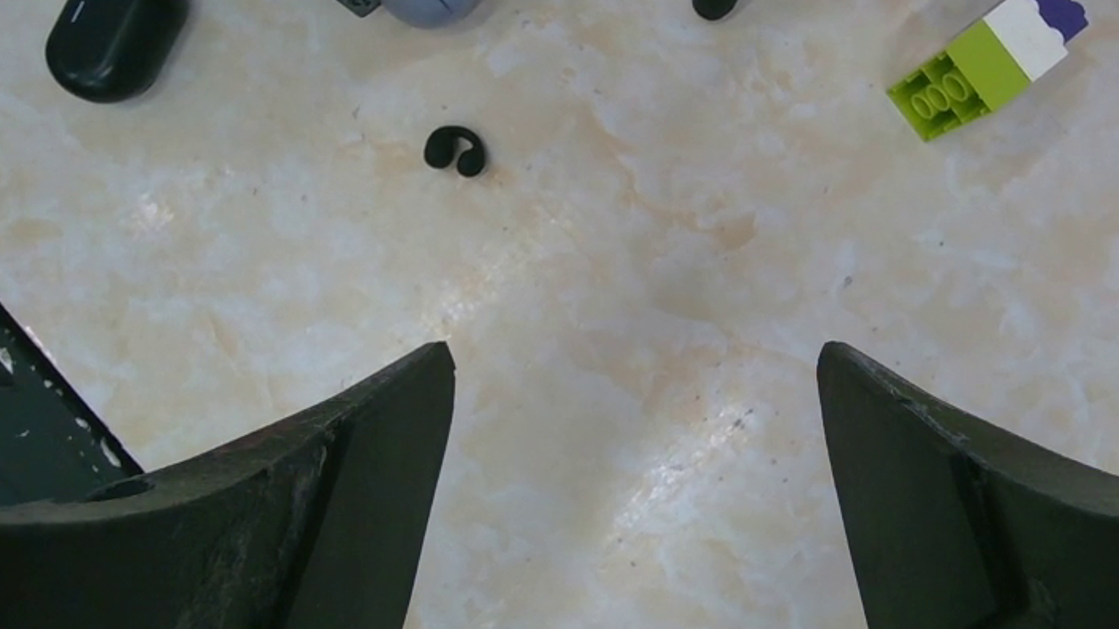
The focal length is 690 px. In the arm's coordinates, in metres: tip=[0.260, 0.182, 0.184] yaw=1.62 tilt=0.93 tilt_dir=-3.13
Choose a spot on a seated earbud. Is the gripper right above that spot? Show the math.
Seated earbud: pixel (441, 148)
Going straight down, the gripper lands at: (623, 328)
Offset right in the image ~ -0.083 m
Offset up in the image ~ 0.081 m
Image right, in the arm's axes = (cos(yaw), sin(yaw)) = (cos(1.62), sin(1.62)) = (-0.049, 0.999)
Image up, in the arm's axes = (-sin(yaw), cos(yaw)) = (-0.999, -0.049)
Move = offset right * image right + offset up * image up = -0.083 * (-0.049, 0.999) + 0.081 * (-0.999, -0.049) = (-0.077, -0.087) m
Goal = tip + move = (0.260, 0.182) + (-0.077, -0.087) = (0.183, 0.095) m
Distance to move = sqrt((-0.077)**2 + (-0.087)**2) = 0.116 m
Lined up (within 0.02 m)? 0.116 >= 0.02, so no
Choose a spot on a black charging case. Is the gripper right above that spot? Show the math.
Black charging case: pixel (121, 18)
Going straight down, the gripper lands at: (623, 328)
Offset right in the image ~ -0.217 m
Offset up in the image ~ 0.132 m
Image right, in the arm's axes = (cos(yaw), sin(yaw)) = (cos(1.62), sin(1.62)) = (-0.049, 0.999)
Image up, in the arm's axes = (-sin(yaw), cos(yaw)) = (-0.999, -0.049)
Move = offset right * image right + offset up * image up = -0.217 * (-0.049, 0.999) + 0.132 * (-0.999, -0.049) = (-0.121, -0.223) m
Goal = tip + move = (0.260, 0.182) + (-0.121, -0.223) = (0.139, -0.041) m
Distance to move = sqrt((-0.121)**2 + (-0.223)**2) = 0.254 m
Lined up (within 0.02 m)? 0.254 >= 0.02, so no
